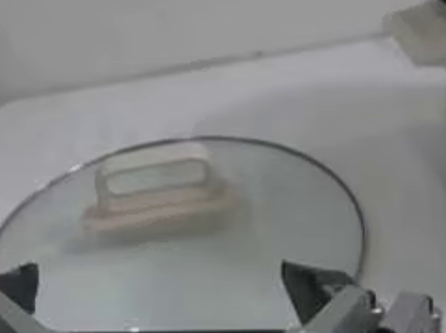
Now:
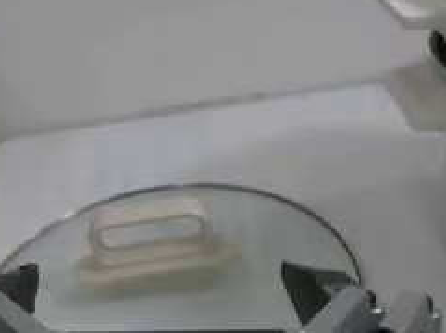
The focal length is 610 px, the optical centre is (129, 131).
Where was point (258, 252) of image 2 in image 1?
[261, 197]
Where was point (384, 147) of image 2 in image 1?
[383, 98]
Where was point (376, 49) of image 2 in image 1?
[375, 4]
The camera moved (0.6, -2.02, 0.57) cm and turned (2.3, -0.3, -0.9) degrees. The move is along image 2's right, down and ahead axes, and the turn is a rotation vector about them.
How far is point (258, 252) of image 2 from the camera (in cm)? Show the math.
Match in image 1: (261, 197)
Lens distortion: small
Without the rotation = (261, 197) rotated by (-2.3, 0.3, 0.9) degrees = (264, 224)
Shift in y = 224 - 252 = -28 px
Pixels from centre = 224 - 131 = 93 px
Depth = (focal length * move down - pixels from centre * move ahead) / shift = (610 * (-2.02) - 93 * 0.57) / (-28) = (-1232.2 - 53.01) / (-28) = -1285.21 / (-28) = 45.9 cm
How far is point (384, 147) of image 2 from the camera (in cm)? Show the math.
Match in image 1: (383, 98)
Lens distortion: small
Without the rotation = (383, 98) rotated by (-2.3, 0.3, 0.9) degrees = (387, 126)
Shift in y = 126 - 147 = -21 px
Pixels from centre = 126 - 131 = -5 px
Depth = (focal length * move down - pixels from centre * move ahead) / shift = (610 * (-2.02) - (-5) * 0.57) / (-21) = (-1232.2 - (-2.85)) / (-21) = -1229.35 / (-21) = 58.5 cm
